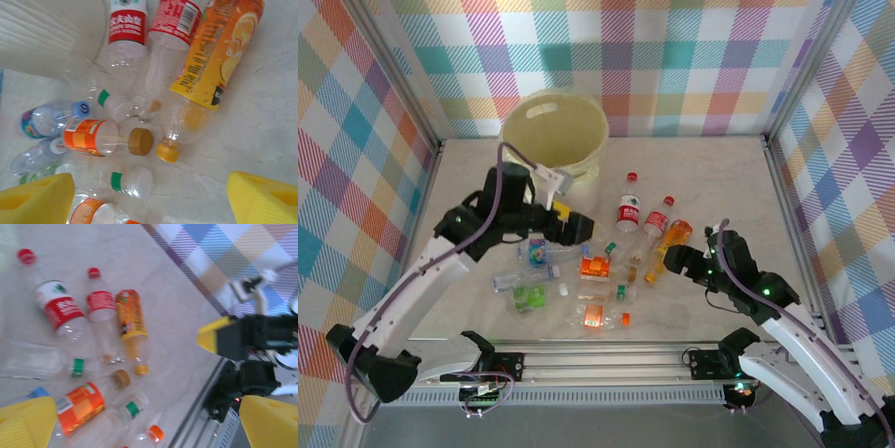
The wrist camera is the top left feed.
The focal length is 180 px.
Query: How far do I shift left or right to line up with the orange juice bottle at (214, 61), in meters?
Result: right 0.069 m
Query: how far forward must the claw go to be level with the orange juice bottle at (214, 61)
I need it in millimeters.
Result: 129 mm
